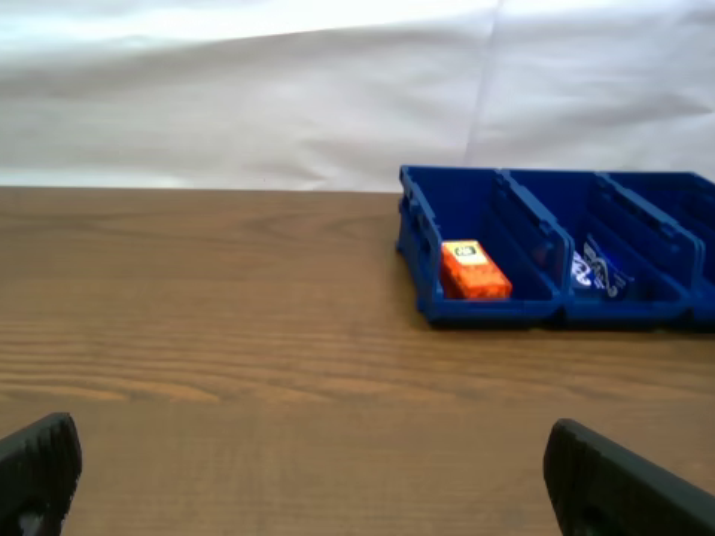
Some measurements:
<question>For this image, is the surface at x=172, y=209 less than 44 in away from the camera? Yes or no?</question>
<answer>Yes</answer>
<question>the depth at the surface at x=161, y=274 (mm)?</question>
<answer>Somewhere near 423 mm.</answer>
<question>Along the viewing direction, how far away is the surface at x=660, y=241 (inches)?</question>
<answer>The camera is 16.1 in from the surface at x=660, y=241.</answer>
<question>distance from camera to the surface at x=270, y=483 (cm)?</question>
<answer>The depth is 26.3 cm.</answer>
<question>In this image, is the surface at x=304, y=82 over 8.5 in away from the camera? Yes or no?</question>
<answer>Yes</answer>
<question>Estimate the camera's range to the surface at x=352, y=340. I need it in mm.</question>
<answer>Its depth is about 373 mm.</answer>
